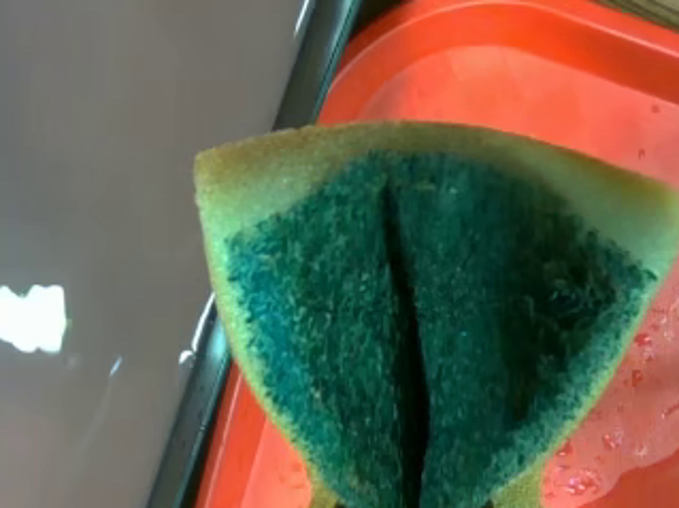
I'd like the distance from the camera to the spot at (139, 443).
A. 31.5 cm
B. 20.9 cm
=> B. 20.9 cm
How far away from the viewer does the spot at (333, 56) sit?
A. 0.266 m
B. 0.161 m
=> B. 0.161 m
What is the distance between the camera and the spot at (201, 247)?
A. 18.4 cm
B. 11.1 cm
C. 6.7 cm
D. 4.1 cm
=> A. 18.4 cm
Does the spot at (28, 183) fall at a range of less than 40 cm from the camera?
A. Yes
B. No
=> A. Yes
